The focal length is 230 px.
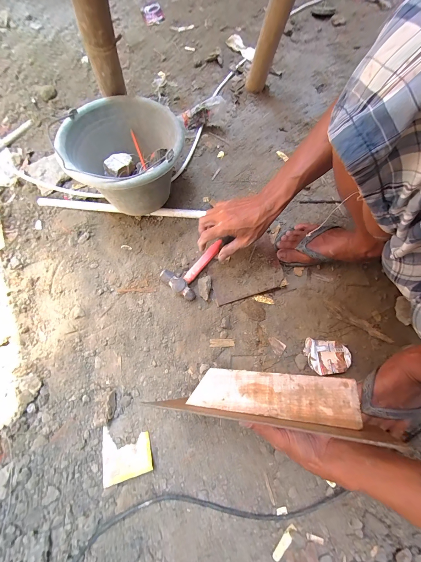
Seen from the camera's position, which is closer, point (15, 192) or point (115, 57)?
point (115, 57)

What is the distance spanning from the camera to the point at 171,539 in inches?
16.08

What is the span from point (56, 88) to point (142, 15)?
0.43 meters

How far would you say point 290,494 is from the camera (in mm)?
438

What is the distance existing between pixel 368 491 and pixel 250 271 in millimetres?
401

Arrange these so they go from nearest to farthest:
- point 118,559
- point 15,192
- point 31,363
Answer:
1. point 118,559
2. point 31,363
3. point 15,192

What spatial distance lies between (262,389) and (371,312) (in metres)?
0.39

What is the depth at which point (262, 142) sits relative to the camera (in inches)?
27.05

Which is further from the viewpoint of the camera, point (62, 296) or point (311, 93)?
point (311, 93)

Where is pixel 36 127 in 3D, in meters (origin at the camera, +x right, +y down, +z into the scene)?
(-0.512, -0.453, 0.685)

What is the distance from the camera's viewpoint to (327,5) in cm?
82.8

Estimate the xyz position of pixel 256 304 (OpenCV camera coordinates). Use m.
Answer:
(0.107, 0.055, 0.547)

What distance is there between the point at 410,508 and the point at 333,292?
389 millimetres

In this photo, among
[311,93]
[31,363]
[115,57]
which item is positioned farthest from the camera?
[311,93]

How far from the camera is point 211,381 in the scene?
34.9 cm

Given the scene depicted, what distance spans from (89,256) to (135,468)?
47.0 centimetres

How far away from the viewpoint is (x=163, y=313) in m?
0.54

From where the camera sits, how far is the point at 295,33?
0.81 meters

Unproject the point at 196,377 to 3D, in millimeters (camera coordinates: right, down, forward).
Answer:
(-31, 208, 503)

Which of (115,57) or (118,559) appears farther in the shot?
(115,57)

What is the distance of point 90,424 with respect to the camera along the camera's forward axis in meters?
0.47

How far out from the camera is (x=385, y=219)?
270 millimetres

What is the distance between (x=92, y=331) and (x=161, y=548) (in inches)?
16.41
